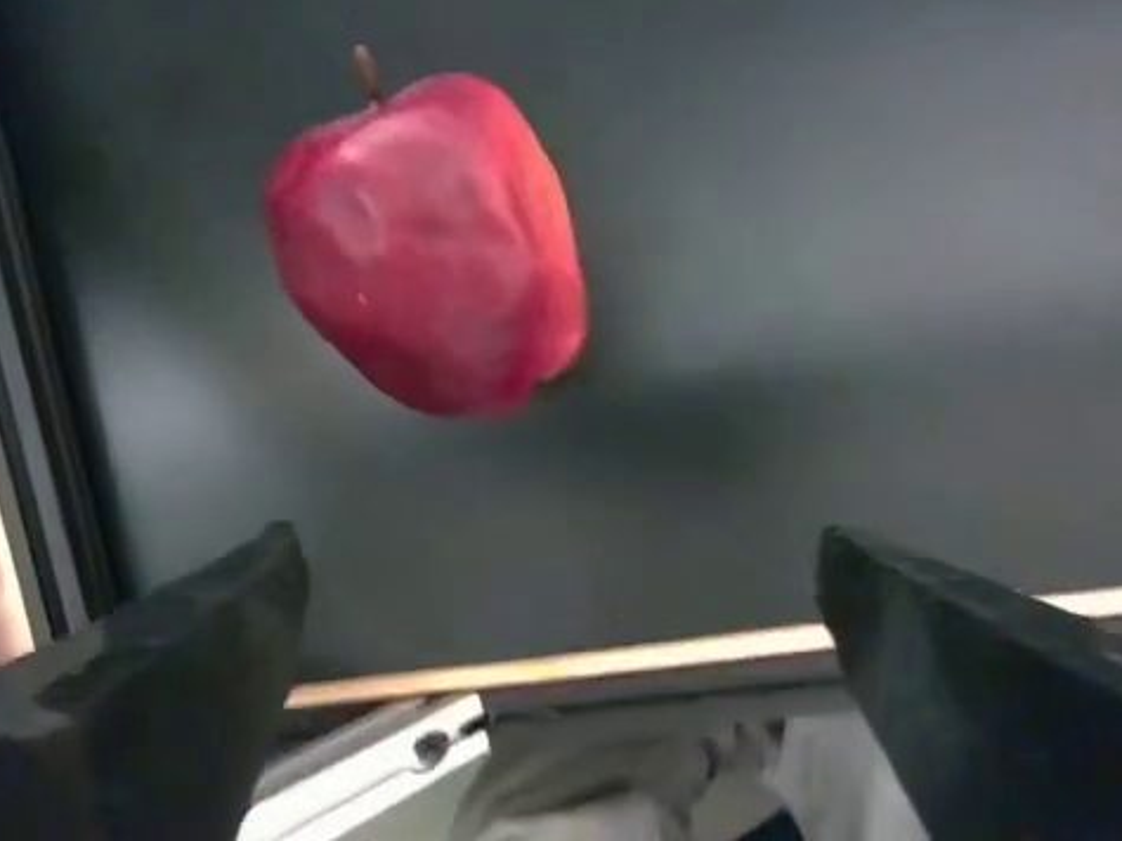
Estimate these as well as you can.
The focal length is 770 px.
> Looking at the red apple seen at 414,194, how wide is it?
7.6 cm or so.
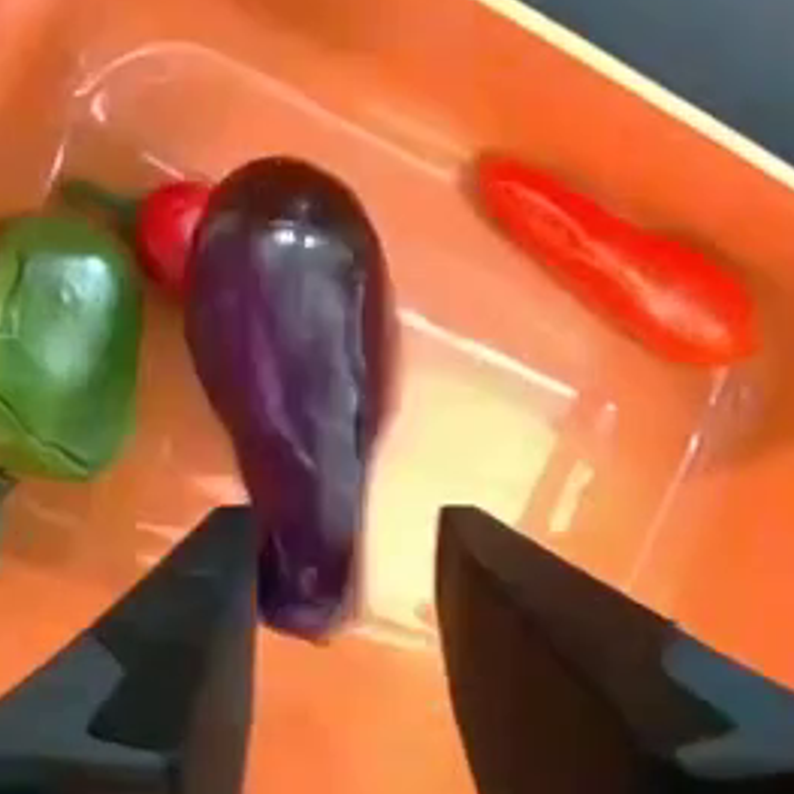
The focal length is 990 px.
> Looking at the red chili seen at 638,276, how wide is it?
1.4 cm or so.
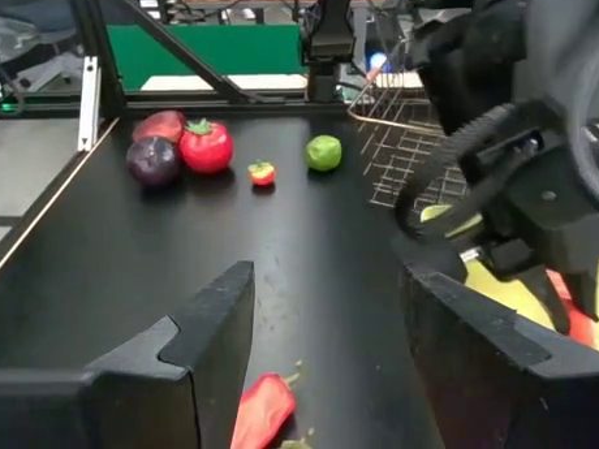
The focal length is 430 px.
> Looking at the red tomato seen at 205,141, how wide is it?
6.7 cm or so.
